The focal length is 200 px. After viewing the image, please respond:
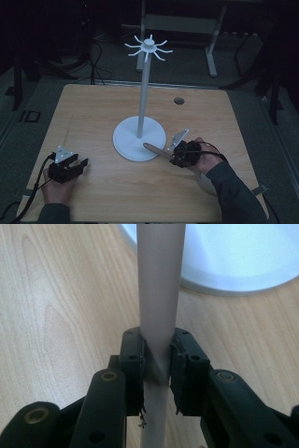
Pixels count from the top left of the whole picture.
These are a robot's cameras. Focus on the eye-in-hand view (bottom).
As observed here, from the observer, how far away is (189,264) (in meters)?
0.162

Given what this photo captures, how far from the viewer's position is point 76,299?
15.5cm

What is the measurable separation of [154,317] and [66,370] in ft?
0.327

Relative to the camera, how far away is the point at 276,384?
6.86 inches

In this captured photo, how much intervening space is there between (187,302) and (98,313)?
73 mm

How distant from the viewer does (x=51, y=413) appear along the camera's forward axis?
56 millimetres

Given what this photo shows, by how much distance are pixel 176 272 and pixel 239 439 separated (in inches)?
2.11

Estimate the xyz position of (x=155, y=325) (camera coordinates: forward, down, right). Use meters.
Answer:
(0.083, -0.004, 0.002)

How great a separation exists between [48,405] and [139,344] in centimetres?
4.1

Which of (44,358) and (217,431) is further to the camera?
(44,358)

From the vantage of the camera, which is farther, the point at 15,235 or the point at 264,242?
the point at 264,242

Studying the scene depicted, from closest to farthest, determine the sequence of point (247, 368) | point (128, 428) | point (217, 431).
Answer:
point (217, 431) < point (128, 428) < point (247, 368)

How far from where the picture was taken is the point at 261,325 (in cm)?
17.7

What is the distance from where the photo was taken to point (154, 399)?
10.4 centimetres

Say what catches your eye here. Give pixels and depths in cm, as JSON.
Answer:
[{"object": "pale rod", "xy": [157, 294], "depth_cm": 7.5}]

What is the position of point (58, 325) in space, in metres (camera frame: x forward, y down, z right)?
(0.151, -0.008, -0.070)

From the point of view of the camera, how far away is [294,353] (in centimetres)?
18.0

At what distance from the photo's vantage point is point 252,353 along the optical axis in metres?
0.174
